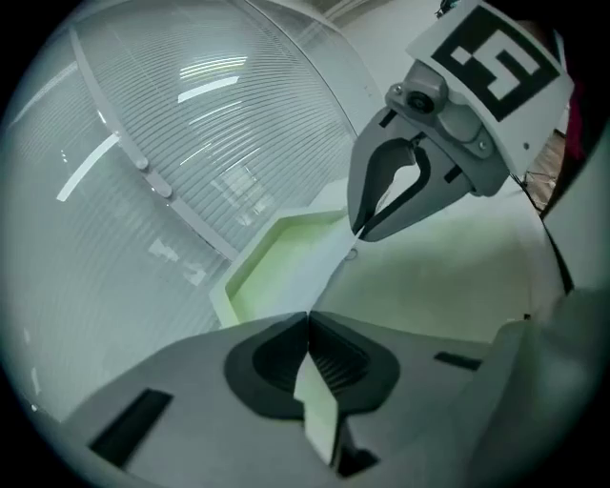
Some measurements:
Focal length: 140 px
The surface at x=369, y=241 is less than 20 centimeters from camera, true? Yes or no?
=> yes
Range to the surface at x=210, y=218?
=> about 32.1 centimeters
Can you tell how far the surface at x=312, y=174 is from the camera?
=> about 53.7 centimeters
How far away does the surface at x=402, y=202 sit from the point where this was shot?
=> about 9.7 centimeters
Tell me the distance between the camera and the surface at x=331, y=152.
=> about 60.8 centimeters
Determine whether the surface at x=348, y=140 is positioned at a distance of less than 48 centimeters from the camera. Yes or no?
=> no
